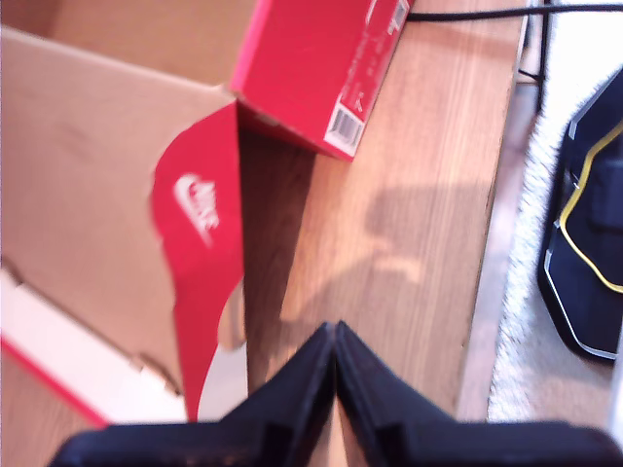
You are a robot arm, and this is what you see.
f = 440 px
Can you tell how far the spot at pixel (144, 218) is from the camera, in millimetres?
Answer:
That's 220 millimetres.
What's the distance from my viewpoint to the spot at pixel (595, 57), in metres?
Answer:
It's about 0.861 metres away.
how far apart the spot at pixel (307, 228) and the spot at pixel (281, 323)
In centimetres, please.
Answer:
Best guess: 6.1 centimetres.
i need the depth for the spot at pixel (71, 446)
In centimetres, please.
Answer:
5.6 centimetres or so.
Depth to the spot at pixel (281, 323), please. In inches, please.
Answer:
It's roughly 10.7 inches from the lens.
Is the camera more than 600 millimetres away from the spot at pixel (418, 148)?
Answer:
No.
